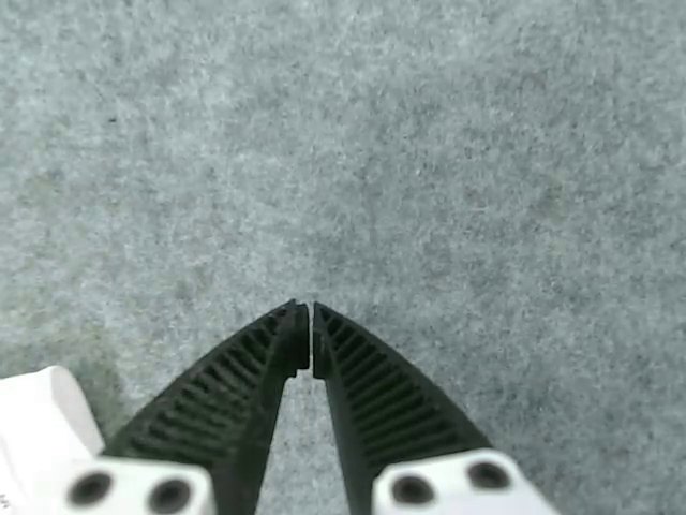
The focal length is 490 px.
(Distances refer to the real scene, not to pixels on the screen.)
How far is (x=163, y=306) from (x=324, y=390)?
0.174 feet

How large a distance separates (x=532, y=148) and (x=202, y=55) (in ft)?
0.32

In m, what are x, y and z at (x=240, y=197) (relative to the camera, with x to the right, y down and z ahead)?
(-0.028, -0.016, 0.141)

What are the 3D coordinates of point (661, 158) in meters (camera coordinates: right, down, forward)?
(0.095, -0.027, 0.143)

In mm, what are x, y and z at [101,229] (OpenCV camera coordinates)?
(-68, -7, 141)

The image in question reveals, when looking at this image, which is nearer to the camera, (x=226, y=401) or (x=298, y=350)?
(x=226, y=401)

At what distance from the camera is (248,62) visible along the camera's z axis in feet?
0.46

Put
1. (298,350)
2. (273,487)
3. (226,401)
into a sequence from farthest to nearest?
1. (273,487)
2. (298,350)
3. (226,401)

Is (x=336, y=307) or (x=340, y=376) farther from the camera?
(x=336, y=307)

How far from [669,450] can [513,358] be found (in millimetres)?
57

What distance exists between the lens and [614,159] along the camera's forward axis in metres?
0.14

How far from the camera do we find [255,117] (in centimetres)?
14.0

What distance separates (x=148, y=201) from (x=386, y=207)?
69 millimetres

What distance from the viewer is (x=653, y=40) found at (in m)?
0.14

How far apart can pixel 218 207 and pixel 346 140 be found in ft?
0.14

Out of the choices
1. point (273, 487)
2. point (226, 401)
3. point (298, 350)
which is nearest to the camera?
point (226, 401)

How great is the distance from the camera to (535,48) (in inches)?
5.54

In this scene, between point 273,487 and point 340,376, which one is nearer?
point 340,376

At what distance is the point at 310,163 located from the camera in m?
0.14

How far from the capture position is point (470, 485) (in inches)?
2.91

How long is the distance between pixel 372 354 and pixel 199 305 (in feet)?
0.19

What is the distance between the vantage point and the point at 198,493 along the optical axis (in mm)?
71

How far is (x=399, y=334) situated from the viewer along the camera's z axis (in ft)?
0.47
